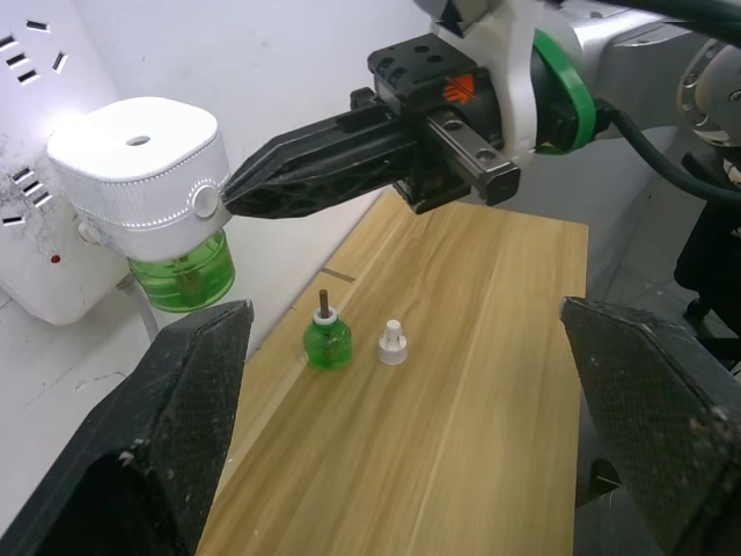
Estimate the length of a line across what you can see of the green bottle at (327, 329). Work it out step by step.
Real span ≈ 3.7 cm
Opposite edges: (307, 329), (349, 329)
Apparent span = 349 − 307 = 42 px
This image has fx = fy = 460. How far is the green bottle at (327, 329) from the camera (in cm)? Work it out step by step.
Depth = focal length × real span / apparent span = 460 × 3.7 / 42 = 40.5 cm
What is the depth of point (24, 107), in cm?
19.2
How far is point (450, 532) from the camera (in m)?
0.305
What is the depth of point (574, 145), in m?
0.187
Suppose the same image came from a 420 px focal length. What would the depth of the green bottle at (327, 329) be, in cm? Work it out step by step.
Depth = focal length × real span / apparent span = 420 × 3.7 / 42 = 37.0 cm
